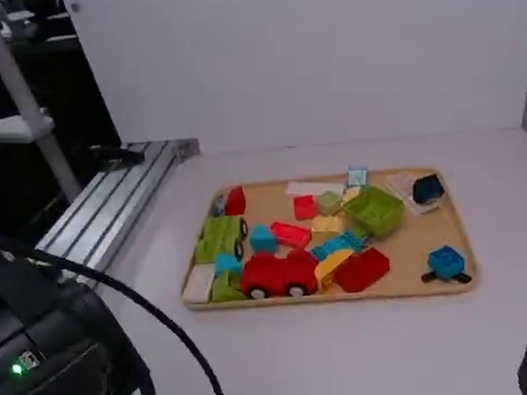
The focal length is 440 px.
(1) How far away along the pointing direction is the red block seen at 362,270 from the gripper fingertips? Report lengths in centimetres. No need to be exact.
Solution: 38 cm from the fingertips.
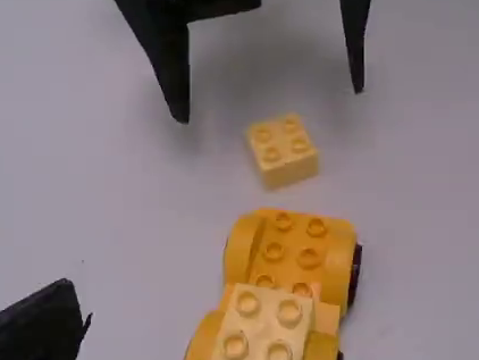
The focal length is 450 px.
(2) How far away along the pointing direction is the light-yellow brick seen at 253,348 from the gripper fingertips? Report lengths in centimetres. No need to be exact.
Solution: 4 cm from the fingertips.
